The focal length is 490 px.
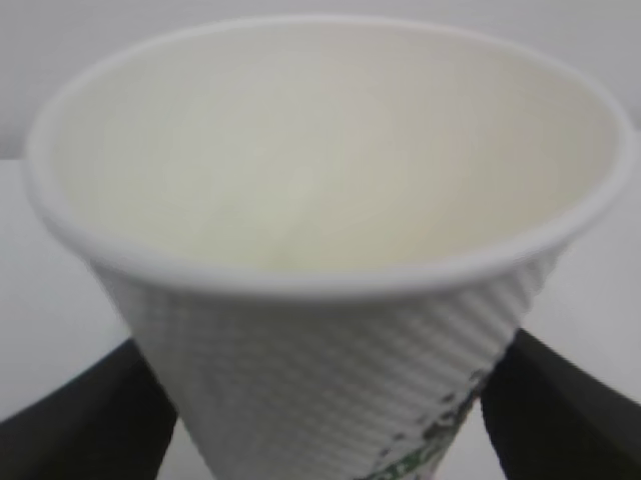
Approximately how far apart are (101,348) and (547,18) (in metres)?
0.30

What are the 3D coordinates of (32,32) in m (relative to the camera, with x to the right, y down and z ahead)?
(-0.146, -0.097, 0.252)

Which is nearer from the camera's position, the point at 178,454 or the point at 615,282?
the point at 178,454

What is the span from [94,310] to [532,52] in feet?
0.94

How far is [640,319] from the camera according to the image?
0.20 meters

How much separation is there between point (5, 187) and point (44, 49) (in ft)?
0.24

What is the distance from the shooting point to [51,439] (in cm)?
6.7

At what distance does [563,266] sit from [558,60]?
16.1cm

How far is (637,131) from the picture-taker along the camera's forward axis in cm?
35.2

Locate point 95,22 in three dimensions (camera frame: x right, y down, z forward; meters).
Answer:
(-0.115, -0.103, 0.254)

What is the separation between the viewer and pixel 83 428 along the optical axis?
0.07 m

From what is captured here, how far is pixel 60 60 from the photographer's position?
26.3 cm

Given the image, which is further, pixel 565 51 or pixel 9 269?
pixel 565 51

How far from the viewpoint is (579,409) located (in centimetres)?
7.5

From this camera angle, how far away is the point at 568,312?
201 mm

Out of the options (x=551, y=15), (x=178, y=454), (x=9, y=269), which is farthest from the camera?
(x=551, y=15)

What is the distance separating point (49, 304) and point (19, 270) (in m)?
0.03

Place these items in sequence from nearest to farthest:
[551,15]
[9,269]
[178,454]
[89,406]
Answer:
[89,406]
[178,454]
[9,269]
[551,15]

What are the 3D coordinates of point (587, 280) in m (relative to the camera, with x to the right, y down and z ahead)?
(0.116, 0.025, 0.217)

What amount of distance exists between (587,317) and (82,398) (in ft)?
0.62

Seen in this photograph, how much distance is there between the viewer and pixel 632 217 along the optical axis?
0.838ft

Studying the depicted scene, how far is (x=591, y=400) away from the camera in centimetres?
7.8

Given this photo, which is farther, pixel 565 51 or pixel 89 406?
pixel 565 51
